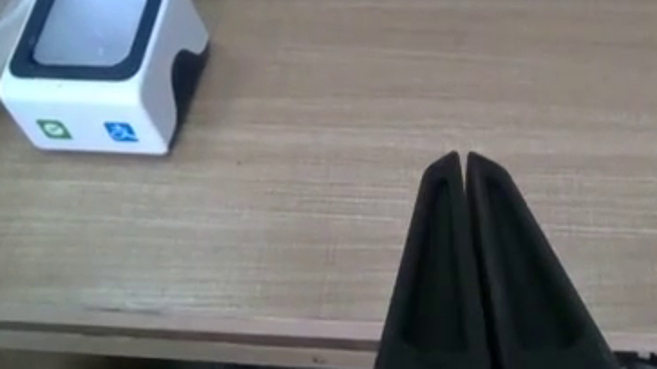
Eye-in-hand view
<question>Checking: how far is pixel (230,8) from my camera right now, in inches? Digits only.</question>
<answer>20.5</answer>
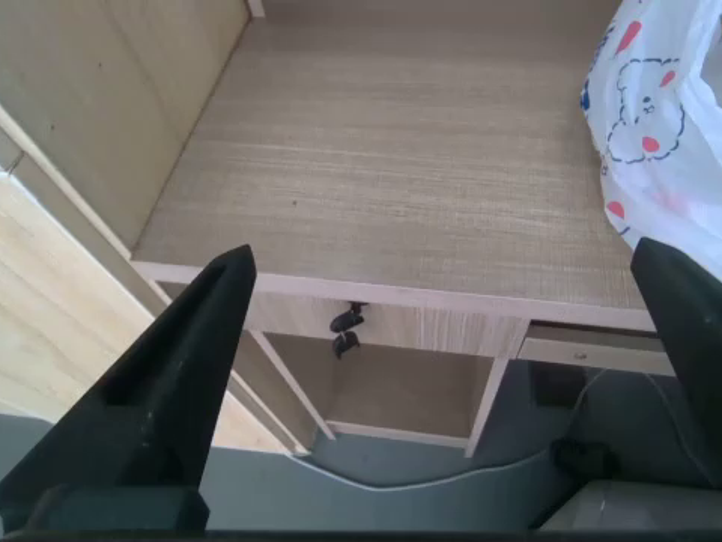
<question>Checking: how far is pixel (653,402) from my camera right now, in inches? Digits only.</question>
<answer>38.3</answer>
